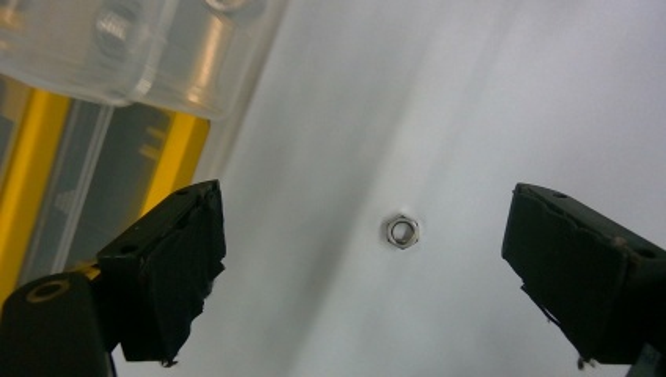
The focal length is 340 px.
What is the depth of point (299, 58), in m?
0.244
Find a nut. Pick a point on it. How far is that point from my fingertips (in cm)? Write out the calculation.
Where the fingertips would meet: pixel (361, 211), depth ~ 11.4 cm
Nut: pixel (402, 233), depth ~ 23.9 cm
Forward = object depth - fingertip depth = 23.9 - 11.4 = 12.5 cm
Right of the fingertips ~ 3.9 cm
Down from the fingertips ~ 2.4 cm
Total distance = sqrt(forward**2 + right**2 + down**2) = sqrt(12.5**2 + 3.9**2 + 2.4**2) = 13.3 cm
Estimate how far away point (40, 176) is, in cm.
15.1
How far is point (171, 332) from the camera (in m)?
0.071
